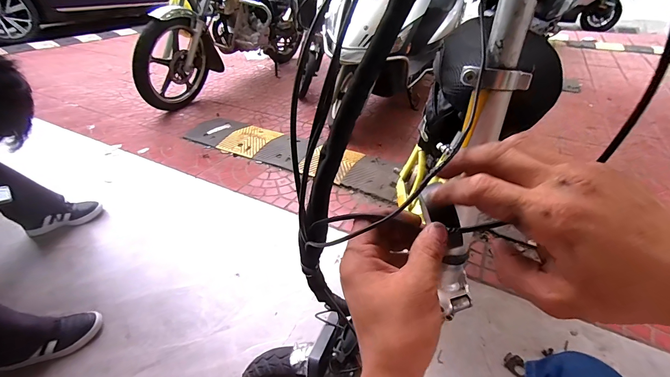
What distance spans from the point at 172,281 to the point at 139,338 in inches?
7.74

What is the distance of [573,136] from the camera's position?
1837 millimetres

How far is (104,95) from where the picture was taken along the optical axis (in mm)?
2359

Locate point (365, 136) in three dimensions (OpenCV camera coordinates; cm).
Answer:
(16.9, -28.9, 178.8)

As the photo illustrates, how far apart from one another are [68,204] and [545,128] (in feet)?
8.09

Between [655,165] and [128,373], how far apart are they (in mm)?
2194

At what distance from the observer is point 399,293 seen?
0.762 feet

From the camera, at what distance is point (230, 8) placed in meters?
2.07

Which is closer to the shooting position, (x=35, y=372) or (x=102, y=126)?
(x=35, y=372)

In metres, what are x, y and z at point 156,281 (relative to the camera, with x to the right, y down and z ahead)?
(-0.606, 0.315, 1.088)

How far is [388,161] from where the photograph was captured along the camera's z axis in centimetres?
154.6

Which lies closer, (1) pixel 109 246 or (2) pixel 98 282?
(2) pixel 98 282

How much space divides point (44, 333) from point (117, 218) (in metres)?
0.54

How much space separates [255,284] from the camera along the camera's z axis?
3.381 feet

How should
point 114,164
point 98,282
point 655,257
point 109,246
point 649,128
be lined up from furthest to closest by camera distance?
point 649,128
point 114,164
point 109,246
point 98,282
point 655,257

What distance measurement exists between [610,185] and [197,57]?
7.414ft

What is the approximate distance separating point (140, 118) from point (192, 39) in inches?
23.54

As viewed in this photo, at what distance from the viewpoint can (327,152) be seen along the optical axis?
314 millimetres

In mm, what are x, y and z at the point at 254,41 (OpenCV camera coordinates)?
(-591, -1076, 2346)

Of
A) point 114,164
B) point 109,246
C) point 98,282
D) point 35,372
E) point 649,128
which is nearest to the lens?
point 35,372

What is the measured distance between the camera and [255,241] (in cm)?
118.3

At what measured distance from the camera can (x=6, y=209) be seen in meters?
1.15

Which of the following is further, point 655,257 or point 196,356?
point 196,356
